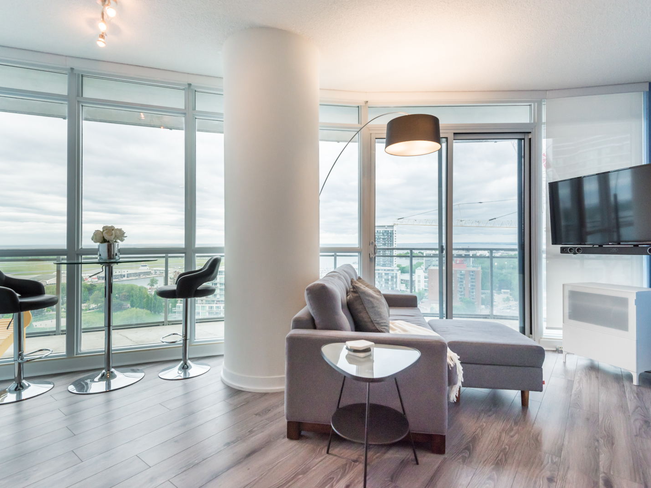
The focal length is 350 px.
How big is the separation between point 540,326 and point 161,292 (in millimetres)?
3878

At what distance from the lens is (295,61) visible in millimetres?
2775

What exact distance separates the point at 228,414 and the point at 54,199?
250 cm

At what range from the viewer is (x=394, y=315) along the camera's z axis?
120 inches

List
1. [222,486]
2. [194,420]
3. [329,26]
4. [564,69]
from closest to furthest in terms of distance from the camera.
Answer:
[222,486] → [194,420] → [329,26] → [564,69]

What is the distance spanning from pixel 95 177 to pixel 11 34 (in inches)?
47.3

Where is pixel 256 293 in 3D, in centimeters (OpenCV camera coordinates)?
(-54, 39, 272)

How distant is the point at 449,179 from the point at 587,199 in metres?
1.32

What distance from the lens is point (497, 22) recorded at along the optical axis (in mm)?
2568

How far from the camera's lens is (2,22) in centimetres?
267

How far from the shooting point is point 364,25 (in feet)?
8.63

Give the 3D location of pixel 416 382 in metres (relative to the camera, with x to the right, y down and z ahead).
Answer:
(0.50, 0.75, 1.86)

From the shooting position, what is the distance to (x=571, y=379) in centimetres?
285

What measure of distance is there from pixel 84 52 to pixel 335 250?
2.95m

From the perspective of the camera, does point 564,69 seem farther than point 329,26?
Yes

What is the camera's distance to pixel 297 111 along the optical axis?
2780mm

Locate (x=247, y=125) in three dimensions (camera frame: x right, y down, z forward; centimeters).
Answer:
(-61, -92, 272)

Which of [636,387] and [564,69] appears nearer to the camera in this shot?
[636,387]

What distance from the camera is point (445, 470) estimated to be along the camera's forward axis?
168cm

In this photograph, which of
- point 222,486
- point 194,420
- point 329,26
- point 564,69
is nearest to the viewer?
point 222,486

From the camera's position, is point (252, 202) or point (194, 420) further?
point (252, 202)

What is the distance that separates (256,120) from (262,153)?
26cm

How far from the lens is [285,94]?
2.73m
